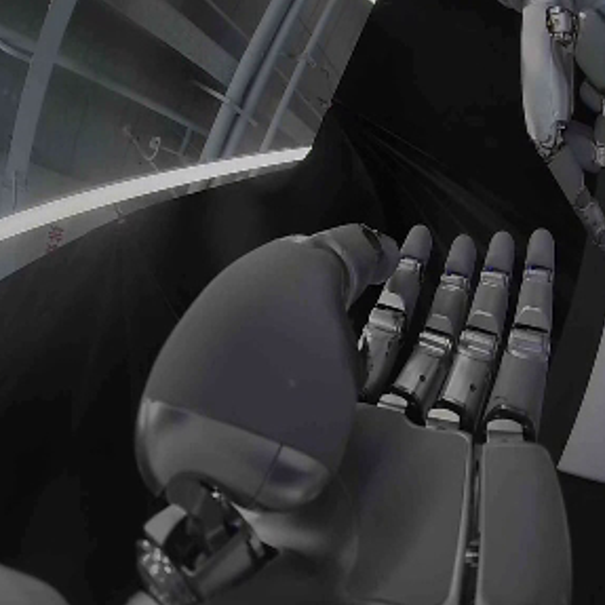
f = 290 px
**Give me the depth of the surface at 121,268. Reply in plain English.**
From the lens, the surface at 121,268 is about 0.71 m away.

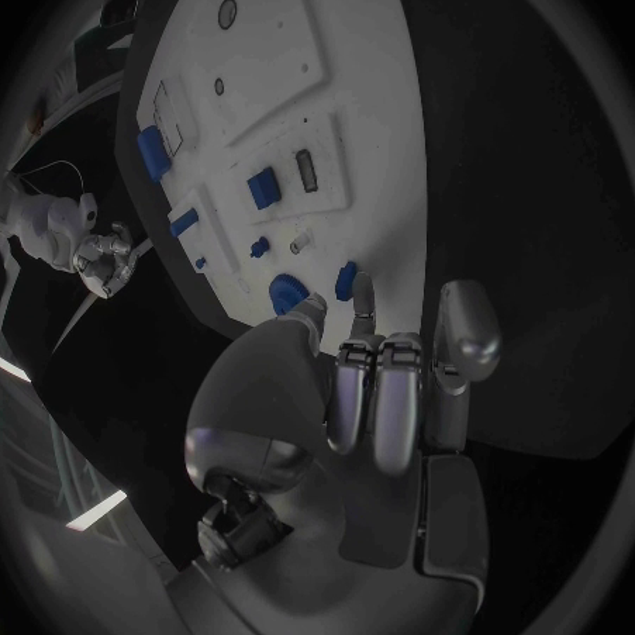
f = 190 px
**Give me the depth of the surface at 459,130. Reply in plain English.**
From the lens, the surface at 459,130 is about 0.07 m away.

